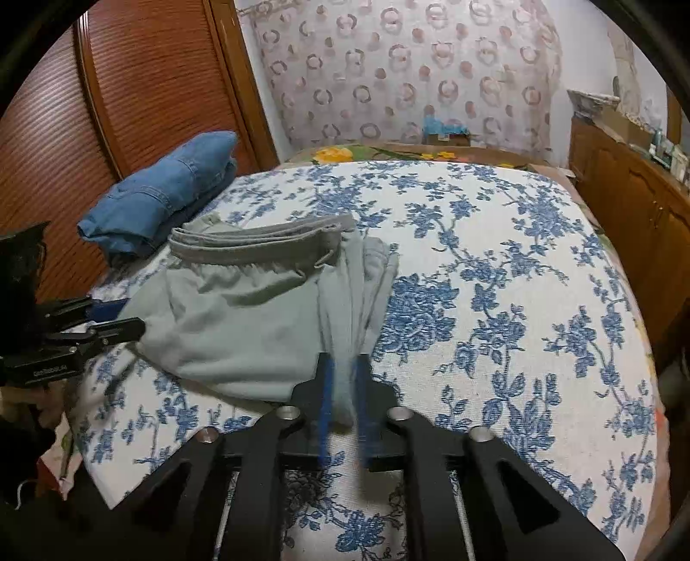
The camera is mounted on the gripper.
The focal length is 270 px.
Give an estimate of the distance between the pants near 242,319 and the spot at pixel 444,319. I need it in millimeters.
137 mm

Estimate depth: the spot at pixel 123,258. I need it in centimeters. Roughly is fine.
37 cm

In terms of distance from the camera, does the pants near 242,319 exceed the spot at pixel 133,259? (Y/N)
N

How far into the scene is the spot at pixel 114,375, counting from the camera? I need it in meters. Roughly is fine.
0.20 m

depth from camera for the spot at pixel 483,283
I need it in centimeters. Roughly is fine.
19 cm

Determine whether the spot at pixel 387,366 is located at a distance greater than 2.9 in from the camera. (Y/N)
Y

